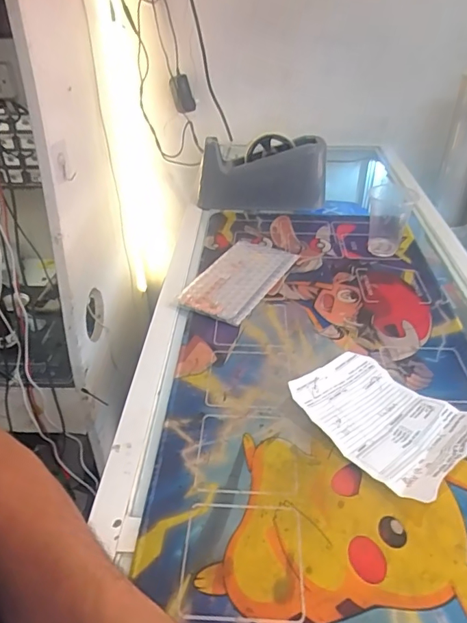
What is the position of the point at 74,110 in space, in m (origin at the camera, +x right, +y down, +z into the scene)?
(-0.257, -0.326, 0.759)

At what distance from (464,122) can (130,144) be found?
70.8 centimetres

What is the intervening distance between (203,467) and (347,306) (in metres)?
0.267

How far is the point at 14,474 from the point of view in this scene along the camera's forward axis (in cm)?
29.7

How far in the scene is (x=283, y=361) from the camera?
466 millimetres

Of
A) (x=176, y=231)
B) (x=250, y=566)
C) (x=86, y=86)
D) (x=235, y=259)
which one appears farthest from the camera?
(x=176, y=231)

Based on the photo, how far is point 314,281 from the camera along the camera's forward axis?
0.582 metres

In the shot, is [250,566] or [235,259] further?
[235,259]

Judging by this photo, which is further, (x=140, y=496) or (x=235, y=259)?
(x=235, y=259)

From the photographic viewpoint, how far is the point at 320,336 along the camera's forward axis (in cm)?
49.3

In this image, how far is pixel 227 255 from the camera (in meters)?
0.612

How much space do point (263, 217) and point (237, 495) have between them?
1.556 feet

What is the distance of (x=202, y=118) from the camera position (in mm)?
1040

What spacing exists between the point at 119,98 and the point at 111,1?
174 millimetres

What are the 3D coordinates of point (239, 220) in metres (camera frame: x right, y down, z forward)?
(0.009, -0.139, 0.717)

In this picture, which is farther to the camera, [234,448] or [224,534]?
[234,448]

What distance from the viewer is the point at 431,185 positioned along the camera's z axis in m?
1.142

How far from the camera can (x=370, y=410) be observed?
1.339ft

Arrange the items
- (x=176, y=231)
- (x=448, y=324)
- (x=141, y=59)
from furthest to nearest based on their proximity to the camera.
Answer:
(x=176, y=231) > (x=141, y=59) > (x=448, y=324)

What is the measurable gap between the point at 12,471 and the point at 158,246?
0.927 meters

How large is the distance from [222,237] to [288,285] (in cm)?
14.8

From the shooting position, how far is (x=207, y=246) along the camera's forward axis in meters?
0.662

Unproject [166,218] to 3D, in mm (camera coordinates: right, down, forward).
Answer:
(-164, -228, 1148)
